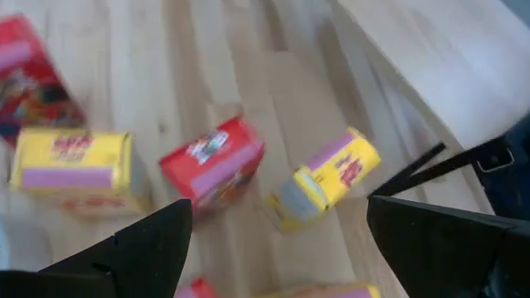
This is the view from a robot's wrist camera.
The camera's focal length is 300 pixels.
left or right from the jaws to the yellow cereal box at column 319, row 185 ... right
forward TCP travel left to the yellow cereal box at column 319, row 185 (m) ... 0.112
